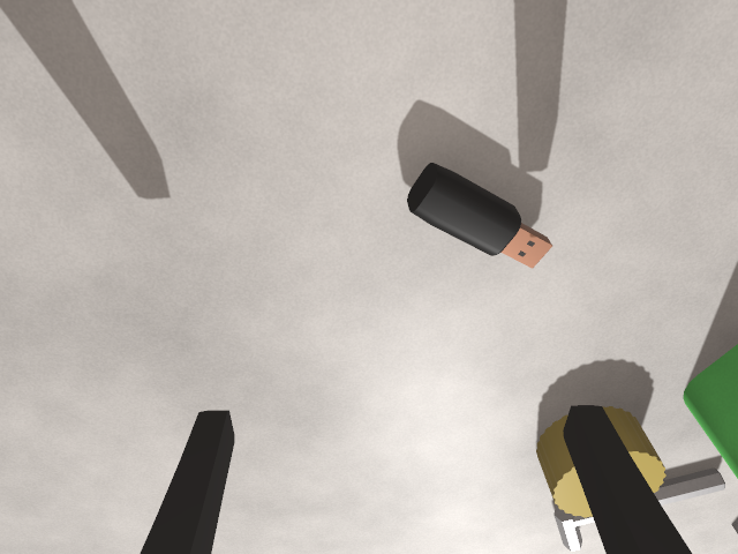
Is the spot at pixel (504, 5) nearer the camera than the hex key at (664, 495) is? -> Yes
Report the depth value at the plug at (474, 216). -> Somewhere near 128 millimetres.
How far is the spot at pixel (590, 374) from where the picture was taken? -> Its depth is about 180 millimetres.
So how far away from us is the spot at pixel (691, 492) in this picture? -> It's about 211 millimetres away.
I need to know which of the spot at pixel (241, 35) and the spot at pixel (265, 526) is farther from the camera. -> The spot at pixel (265, 526) is the farther one.
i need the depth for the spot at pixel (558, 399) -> Depth: 186 millimetres.
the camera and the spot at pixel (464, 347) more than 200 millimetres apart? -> No
